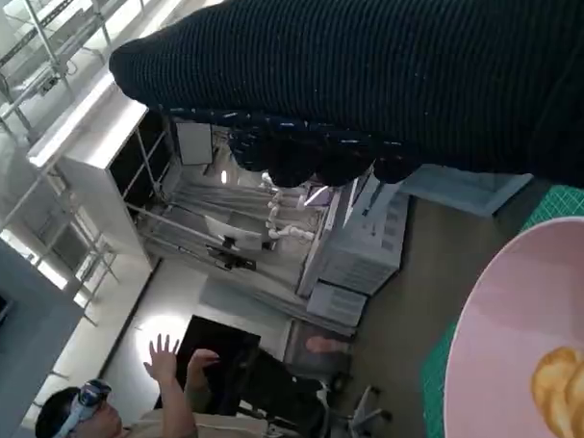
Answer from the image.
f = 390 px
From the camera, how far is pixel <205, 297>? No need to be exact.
around 4.26m

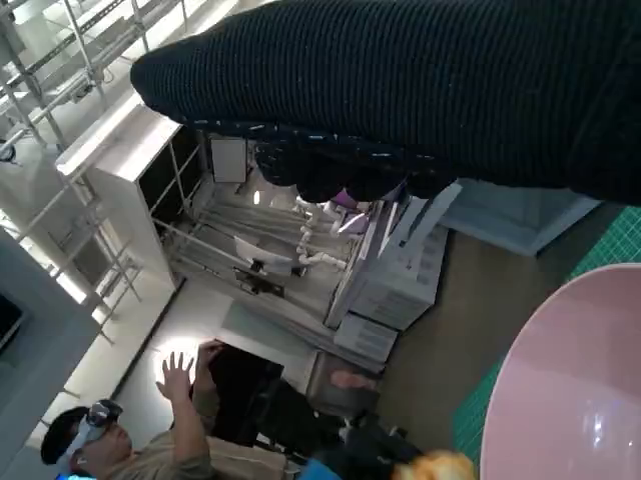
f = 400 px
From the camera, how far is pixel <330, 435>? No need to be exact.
around 2.51m

